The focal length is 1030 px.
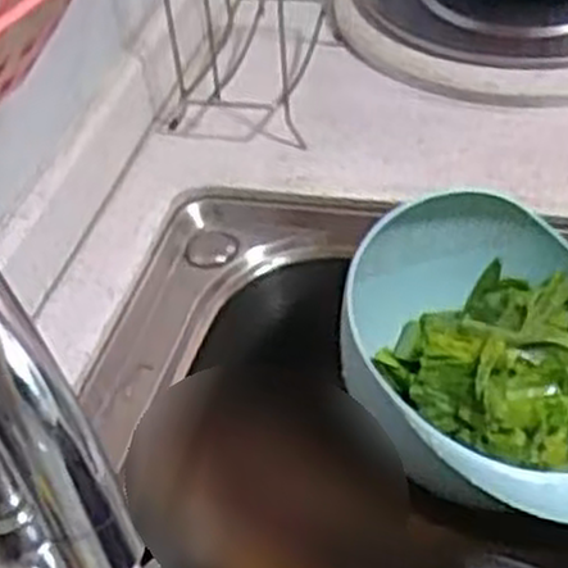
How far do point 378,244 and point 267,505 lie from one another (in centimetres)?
19.7

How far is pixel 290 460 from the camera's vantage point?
68.9 cm

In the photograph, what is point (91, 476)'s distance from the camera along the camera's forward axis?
0.29m

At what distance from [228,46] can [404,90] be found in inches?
7.65

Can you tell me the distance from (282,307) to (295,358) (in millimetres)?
41

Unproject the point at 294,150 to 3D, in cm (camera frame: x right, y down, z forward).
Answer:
(0.9, -10.9, 83.6)

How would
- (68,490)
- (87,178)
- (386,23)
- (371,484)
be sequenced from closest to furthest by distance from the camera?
(68,490) < (371,484) < (87,178) < (386,23)

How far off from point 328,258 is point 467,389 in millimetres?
203

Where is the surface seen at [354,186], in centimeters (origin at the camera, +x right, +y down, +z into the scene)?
(5.5, -7.6, 79.4)

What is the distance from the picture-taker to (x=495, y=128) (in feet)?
2.72

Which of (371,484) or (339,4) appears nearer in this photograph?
(371,484)

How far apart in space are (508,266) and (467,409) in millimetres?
163

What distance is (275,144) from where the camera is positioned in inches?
33.33

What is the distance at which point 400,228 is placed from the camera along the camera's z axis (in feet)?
2.38

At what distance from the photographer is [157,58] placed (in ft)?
2.87

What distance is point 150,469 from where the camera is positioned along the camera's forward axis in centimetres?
68.4

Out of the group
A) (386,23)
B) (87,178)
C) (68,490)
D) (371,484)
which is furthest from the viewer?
(386,23)

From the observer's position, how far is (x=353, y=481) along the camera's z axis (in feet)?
2.27

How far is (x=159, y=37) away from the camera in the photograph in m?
0.87

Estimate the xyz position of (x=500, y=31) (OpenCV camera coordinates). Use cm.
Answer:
(19.4, -22.6, 90.2)

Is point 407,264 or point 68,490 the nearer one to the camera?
point 68,490

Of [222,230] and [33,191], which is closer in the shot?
[33,191]

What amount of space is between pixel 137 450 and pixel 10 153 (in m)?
0.23
